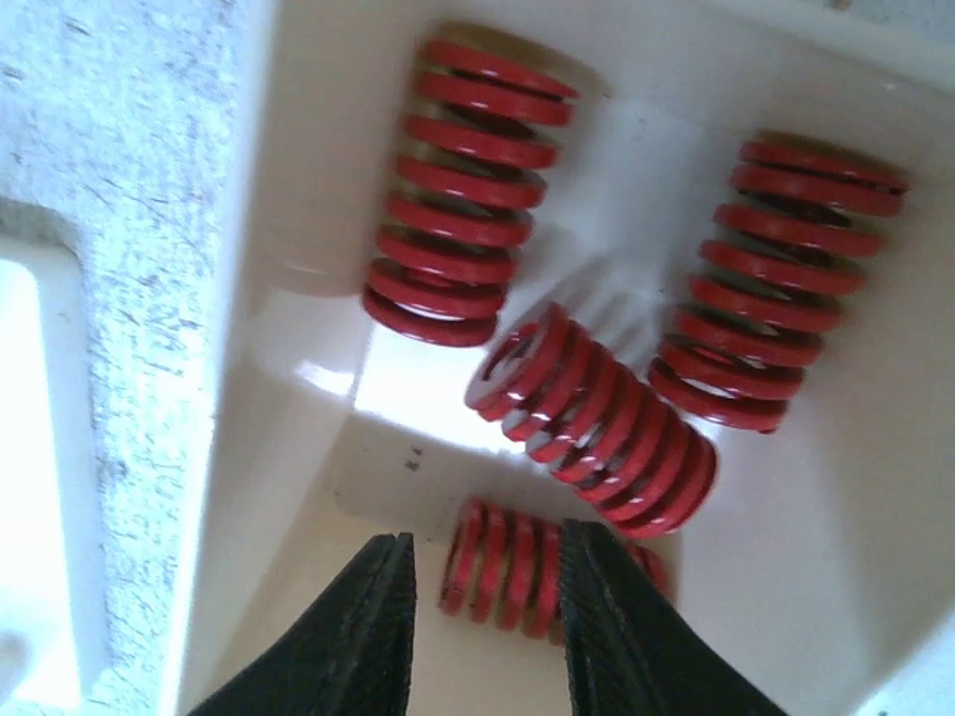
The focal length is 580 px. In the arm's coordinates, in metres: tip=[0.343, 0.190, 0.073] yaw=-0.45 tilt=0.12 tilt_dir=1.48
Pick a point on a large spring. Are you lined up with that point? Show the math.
Large spring: pixel (605, 436)
Where the gripper would land: (490, 405)
Error right in the picture ≈ 0.023 m
Error up in the picture ≈ 0.009 m, ignoring height (the point only appears below the landing spot because of the viewpoint)
Picture right, in the arm's axes = (cos(yaw), sin(yaw)) = (cos(-0.45), sin(-0.45)) = (0.900, -0.435)
Picture up, in the arm's axes = (-sin(yaw), cos(yaw)) = (0.435, 0.900)
Move = error right · picture right + error up · picture up = 0.023 · (0.900, -0.435) + 0.009 · (0.435, 0.900) = (0.025, -0.002) m
Goal = tip + move = (0.343, 0.190) + (0.025, -0.002) = (0.368, 0.188) m
Distance to move = √(0.025² + (-0.002)²) = 0.025 m
Lined up (within 0.02 m)? 0.025 ≥ 0.02, so no
